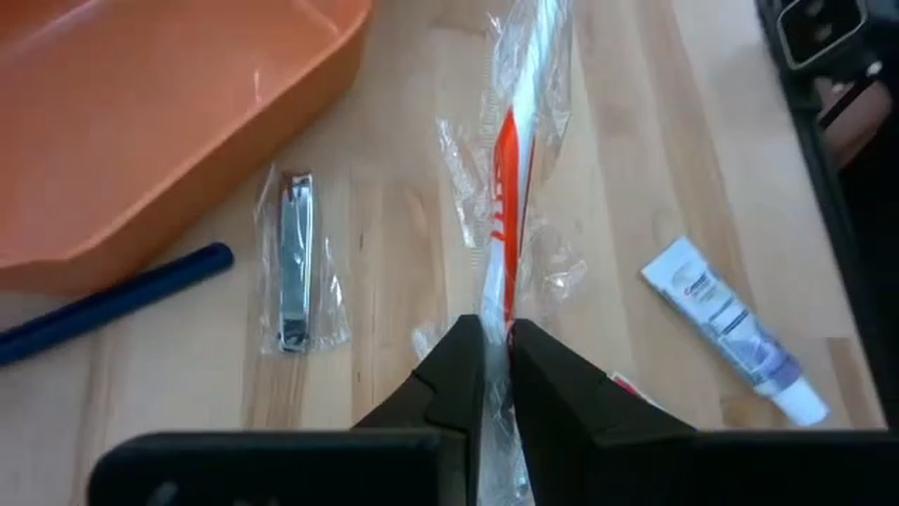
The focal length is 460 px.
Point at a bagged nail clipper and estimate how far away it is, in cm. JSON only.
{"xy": [304, 323], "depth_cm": 19.5}
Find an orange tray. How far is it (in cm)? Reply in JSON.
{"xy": [160, 90], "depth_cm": 20.9}
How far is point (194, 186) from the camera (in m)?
0.168
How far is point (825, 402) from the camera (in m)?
0.231
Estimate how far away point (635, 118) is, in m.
0.264
